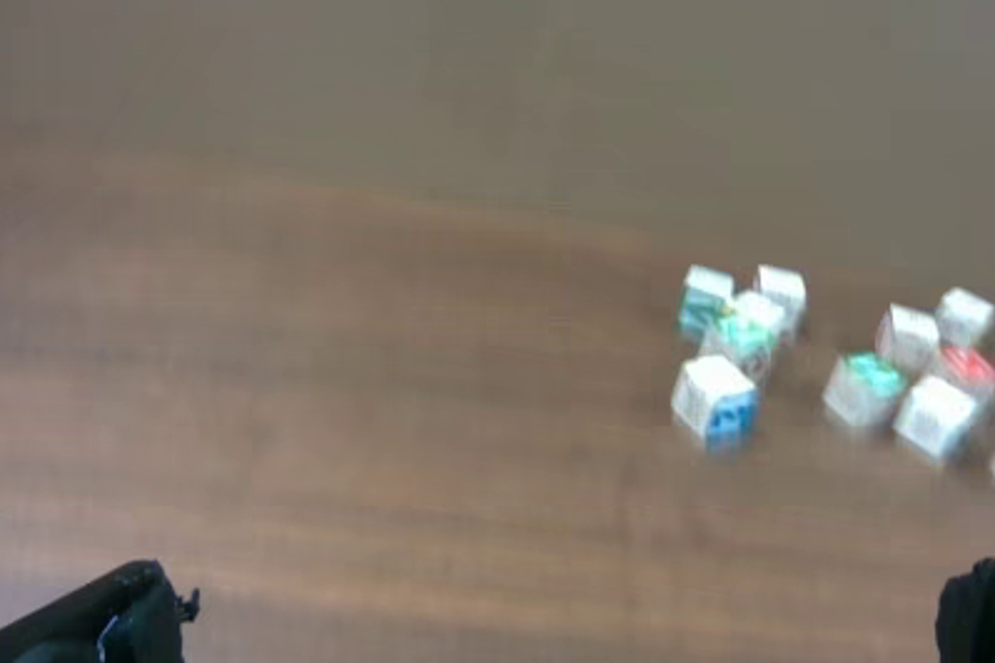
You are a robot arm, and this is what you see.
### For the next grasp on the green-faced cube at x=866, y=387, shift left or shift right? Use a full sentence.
The lateral correction needed for the green-faced cube at x=866, y=387 is to the right.

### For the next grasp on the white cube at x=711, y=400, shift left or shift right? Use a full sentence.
The lateral correction needed for the white cube at x=711, y=400 is to the right.

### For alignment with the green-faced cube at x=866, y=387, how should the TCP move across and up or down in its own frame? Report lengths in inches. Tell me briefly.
The gripper should go 6.5 in right and 6.4 in down.

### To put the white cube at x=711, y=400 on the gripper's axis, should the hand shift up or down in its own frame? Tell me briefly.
It's down.

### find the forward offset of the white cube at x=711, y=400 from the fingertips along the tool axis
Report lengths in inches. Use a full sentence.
Along where the gripper points, the separation between its tips and the white cube at x=711, y=400 is 11.1 in.

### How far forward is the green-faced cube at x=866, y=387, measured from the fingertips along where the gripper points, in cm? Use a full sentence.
To be level with the green-faced cube at x=866, y=387, the gripper must still advance 32.2 cm.

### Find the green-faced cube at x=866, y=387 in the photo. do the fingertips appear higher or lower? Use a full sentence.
The fingertips are lower in the photo.

